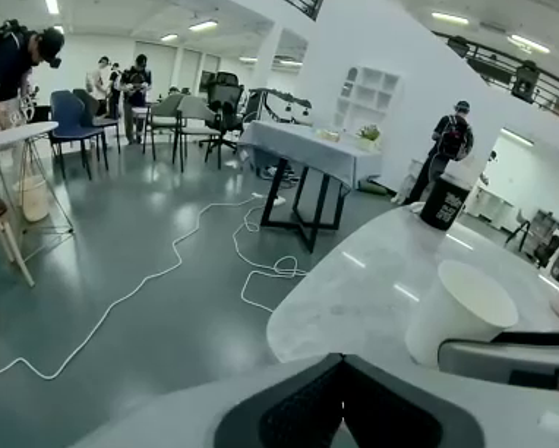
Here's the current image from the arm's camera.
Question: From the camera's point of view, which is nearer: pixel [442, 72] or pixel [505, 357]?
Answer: Pixel [505, 357].

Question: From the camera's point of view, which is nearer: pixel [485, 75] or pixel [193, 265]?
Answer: Pixel [193, 265].

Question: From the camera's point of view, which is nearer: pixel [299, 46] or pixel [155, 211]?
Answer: Pixel [155, 211].

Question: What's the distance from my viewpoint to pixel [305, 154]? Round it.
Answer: 1.2 m.

